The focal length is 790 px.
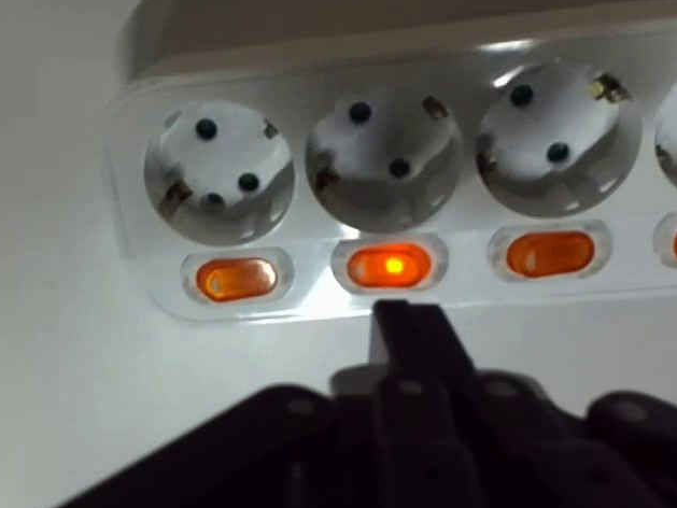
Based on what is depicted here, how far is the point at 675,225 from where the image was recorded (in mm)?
210

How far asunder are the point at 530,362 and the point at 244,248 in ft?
0.387

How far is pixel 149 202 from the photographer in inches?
8.01

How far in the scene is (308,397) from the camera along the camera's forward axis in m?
0.122

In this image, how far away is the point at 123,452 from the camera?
0.927 feet

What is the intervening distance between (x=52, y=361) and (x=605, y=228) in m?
0.182

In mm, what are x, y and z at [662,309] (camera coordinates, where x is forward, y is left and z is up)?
(269, -105, -18)

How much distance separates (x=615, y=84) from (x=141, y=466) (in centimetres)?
15.6

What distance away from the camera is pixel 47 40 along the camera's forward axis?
0.735 feet

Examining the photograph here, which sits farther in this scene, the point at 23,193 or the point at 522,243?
the point at 23,193

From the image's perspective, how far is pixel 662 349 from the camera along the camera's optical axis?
0.275 metres

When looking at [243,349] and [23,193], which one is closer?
[23,193]

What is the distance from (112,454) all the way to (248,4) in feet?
0.545

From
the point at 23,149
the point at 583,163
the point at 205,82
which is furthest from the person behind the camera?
the point at 23,149

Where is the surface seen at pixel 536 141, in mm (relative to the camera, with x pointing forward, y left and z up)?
(215, -52, 30)

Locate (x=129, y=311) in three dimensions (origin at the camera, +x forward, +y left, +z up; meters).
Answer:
(0.260, 0.070, -0.019)

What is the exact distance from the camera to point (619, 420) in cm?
12.3

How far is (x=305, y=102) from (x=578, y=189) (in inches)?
2.95

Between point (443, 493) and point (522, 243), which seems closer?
point (443, 493)

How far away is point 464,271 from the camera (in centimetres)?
21.5

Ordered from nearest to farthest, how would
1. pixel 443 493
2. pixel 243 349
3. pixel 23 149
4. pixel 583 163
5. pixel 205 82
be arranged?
pixel 443 493 → pixel 205 82 → pixel 583 163 → pixel 23 149 → pixel 243 349

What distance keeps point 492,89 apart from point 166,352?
140mm

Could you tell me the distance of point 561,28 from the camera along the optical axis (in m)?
0.195
